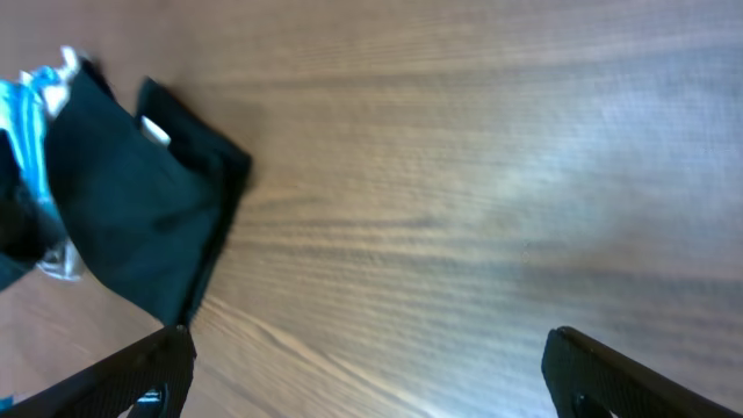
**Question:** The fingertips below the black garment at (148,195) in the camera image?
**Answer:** yes

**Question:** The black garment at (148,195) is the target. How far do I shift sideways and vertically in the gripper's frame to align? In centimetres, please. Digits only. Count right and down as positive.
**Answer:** -20.0, 5.9

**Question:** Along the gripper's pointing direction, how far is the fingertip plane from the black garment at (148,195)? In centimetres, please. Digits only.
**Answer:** 23.8

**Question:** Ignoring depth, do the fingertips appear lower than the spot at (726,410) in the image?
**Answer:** no

